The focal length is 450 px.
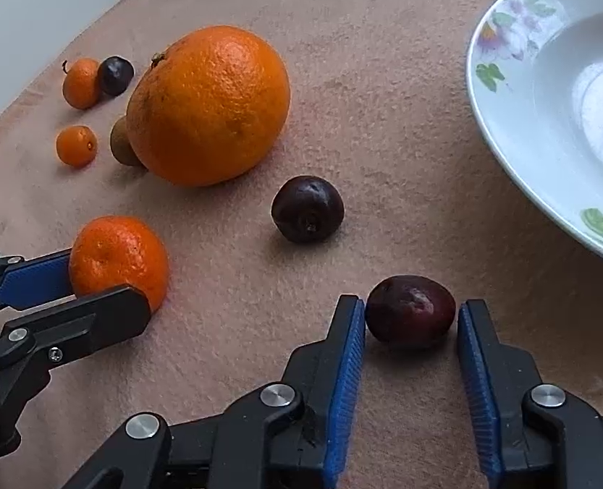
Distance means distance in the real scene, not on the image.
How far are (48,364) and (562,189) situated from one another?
0.525ft

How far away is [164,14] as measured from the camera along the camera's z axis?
32.9 centimetres

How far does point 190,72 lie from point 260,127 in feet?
0.113

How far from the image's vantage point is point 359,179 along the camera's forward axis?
0.165 meters

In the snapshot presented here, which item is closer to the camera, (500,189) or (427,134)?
(500,189)

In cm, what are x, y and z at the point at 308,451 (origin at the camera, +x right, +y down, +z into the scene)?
(0.0, 3.6, 7.3)

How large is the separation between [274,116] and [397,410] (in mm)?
114

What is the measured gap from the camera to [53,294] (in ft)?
0.553

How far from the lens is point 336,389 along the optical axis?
0.282 ft

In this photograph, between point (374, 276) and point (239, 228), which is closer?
point (374, 276)

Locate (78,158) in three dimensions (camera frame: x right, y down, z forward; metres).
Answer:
(-0.134, -0.045, 0.237)

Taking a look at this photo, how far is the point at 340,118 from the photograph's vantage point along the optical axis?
18.6 cm

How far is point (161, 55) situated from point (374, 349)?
0.458ft

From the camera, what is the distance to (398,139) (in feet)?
0.553

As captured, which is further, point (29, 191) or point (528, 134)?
point (29, 191)

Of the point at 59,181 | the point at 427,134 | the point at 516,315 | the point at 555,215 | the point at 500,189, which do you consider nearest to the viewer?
the point at 555,215

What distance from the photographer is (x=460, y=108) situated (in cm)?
16.6

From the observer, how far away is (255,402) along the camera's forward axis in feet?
0.267

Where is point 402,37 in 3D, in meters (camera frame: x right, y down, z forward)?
(0.047, -0.103, 0.202)

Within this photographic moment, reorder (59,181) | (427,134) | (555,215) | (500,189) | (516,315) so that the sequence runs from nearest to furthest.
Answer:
(555,215) < (516,315) < (500,189) < (427,134) < (59,181)

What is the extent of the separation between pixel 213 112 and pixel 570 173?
0.400 ft

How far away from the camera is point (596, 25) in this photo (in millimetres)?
144

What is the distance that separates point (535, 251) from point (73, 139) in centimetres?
24.3
